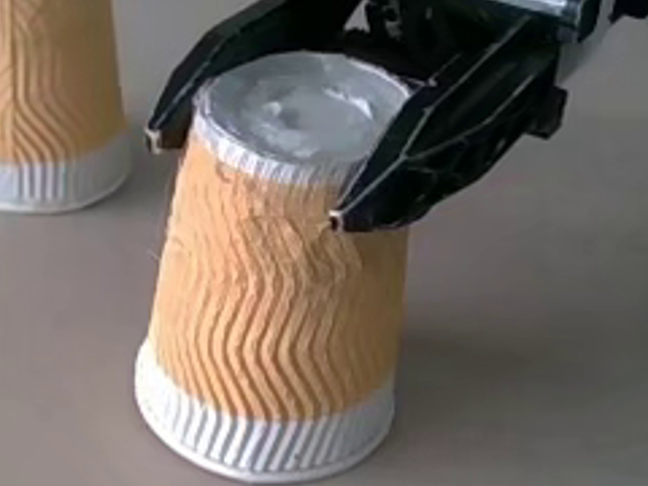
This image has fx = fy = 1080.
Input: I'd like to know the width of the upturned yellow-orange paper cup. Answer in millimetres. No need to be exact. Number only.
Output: 59
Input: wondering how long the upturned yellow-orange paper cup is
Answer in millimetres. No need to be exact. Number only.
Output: 104
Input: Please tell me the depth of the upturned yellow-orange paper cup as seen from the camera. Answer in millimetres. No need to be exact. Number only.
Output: 246
